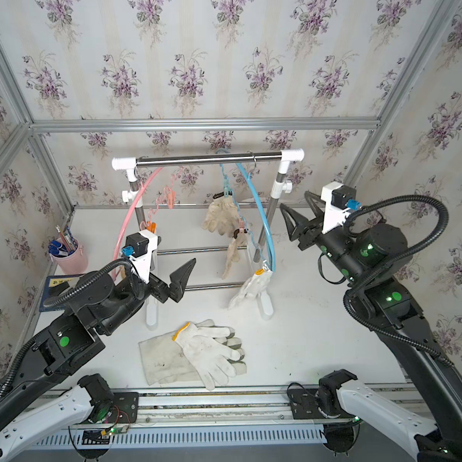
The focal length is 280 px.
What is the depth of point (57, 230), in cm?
95.6
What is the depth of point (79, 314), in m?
0.405
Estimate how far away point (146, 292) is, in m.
0.512
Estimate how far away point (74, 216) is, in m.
1.212
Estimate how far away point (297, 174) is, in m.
1.183
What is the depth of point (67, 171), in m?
1.126
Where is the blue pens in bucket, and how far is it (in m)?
(66, 246), 0.978 m
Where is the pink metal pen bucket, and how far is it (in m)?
(78, 256), 0.937 m
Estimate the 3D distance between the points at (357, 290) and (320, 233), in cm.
12.4
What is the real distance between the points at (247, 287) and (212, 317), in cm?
19.7
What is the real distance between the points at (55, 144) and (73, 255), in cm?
43.5
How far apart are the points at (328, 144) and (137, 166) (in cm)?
79.8
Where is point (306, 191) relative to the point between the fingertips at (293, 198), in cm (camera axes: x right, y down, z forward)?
2.8, -1.4, 0.0
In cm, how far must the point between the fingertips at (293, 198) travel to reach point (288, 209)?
4.8
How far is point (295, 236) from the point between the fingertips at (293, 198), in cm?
9.3
